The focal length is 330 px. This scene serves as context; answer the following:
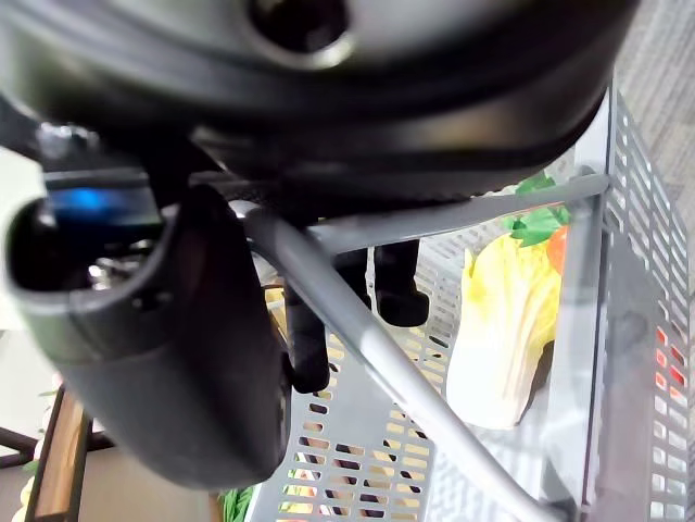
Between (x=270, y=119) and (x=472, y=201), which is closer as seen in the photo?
(x=270, y=119)

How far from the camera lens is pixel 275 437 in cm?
7.9

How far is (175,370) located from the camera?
0.048 m

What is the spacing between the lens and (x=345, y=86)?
42 mm

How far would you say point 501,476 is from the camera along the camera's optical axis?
0.097 meters

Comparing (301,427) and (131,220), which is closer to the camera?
(131,220)

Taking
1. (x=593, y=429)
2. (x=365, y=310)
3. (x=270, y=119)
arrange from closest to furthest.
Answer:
(x=270, y=119), (x=365, y=310), (x=593, y=429)

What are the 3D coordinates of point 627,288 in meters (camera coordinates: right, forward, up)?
(0.128, 0.153, -0.011)

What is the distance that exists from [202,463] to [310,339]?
5.4 centimetres

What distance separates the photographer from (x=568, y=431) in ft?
0.419

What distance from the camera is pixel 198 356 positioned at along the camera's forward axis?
5.0cm

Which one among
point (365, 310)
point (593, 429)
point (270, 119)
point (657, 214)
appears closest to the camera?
point (270, 119)

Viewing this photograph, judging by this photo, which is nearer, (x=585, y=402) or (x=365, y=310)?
(x=365, y=310)

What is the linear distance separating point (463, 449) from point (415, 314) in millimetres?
51

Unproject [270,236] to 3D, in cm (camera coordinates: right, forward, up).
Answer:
(-1.7, 6.8, 0.6)

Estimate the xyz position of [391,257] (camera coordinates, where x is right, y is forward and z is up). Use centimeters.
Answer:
(1.4, 12.4, 0.3)

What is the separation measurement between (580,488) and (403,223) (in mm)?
120

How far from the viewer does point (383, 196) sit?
0.210 ft

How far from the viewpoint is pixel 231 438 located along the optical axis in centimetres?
6.4

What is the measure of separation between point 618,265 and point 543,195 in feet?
0.209

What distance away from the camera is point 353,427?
0.270 meters

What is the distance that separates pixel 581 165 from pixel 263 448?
0.599 ft

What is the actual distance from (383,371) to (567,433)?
3.94 inches
